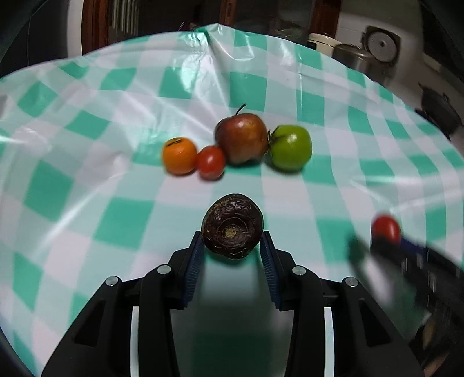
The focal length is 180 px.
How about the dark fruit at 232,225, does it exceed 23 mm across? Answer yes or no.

yes

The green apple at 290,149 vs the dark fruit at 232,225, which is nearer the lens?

the dark fruit

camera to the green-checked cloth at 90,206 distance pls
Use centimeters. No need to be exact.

~15 cm

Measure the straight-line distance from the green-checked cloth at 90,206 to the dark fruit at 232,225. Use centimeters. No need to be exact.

~16 cm

